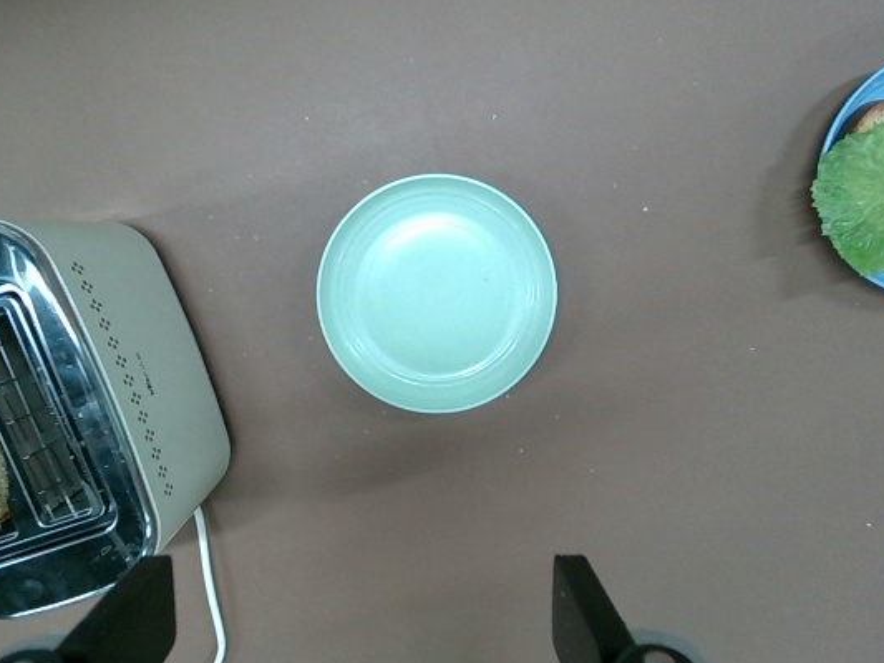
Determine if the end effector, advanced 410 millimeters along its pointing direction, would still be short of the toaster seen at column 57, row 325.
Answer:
nope
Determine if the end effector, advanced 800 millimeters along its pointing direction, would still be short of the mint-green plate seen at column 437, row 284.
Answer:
nope
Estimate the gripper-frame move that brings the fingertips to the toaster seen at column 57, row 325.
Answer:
In the tool frame, the offset from the fingertips to the toaster seen at column 57, row 325 is 20.0 centimeters left, 4.3 centimeters up and 22.3 centimeters forward.
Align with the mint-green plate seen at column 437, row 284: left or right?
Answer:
It's right for the mint-green plate seen at column 437, row 284.
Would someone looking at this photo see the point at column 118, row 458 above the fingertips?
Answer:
Yep.
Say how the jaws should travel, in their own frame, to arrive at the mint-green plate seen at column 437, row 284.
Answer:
It's 3.5 centimeters right, 6.3 centimeters up and 39.2 centimeters forward.
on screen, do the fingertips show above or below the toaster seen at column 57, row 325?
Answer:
In the picture, the fingertips are below the toaster seen at column 57, row 325.
